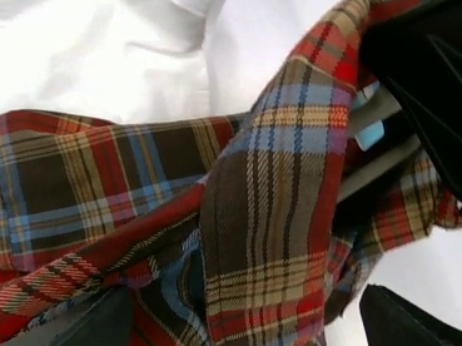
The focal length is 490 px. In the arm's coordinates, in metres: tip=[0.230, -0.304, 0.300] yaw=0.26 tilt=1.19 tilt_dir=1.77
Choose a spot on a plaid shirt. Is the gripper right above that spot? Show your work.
Plaid shirt: at (204, 216)
Where the gripper would land: (245, 307)
Gap right in the picture: about -0.015 m
Gap up in the picture: about 0.024 m
Picture right, in the arm's axes = (cos(yaw), sin(yaw)) = (cos(0.26), sin(0.26)) = (0.966, 0.257)
Picture up, in the arm's axes = (-sin(yaw), cos(yaw)) = (-0.257, 0.966)
Move = gap right * picture right + gap up * picture up = -0.015 * (0.966, 0.257) + 0.024 * (-0.257, 0.966) = (-0.021, 0.019) m
New position = tip + move = (0.230, -0.304) + (-0.021, 0.019) = (0.209, -0.285) m
Distance to move = sqrt((-0.021)^2 + 0.019^2) = 0.028 m
Lined up (within 0.02 m)? 0.028 >= 0.02, so no
